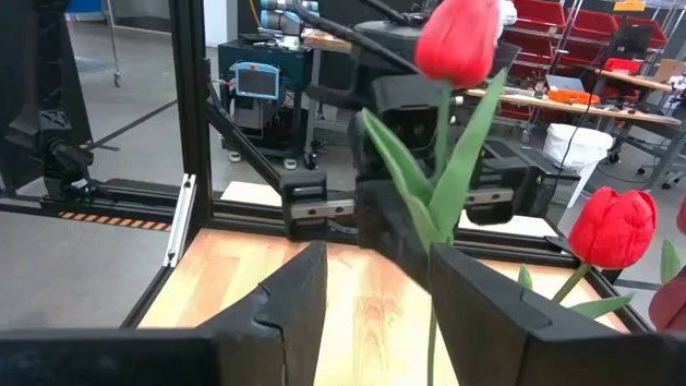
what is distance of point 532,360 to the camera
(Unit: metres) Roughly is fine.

About 0.06 metres.

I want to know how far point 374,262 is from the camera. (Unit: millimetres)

About 608 millimetres.

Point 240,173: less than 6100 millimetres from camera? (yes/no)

Yes.

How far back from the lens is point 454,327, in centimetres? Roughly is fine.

About 9 centimetres.

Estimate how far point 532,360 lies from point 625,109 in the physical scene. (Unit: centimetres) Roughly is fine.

About 374 centimetres.

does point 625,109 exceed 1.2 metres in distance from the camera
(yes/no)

Yes.

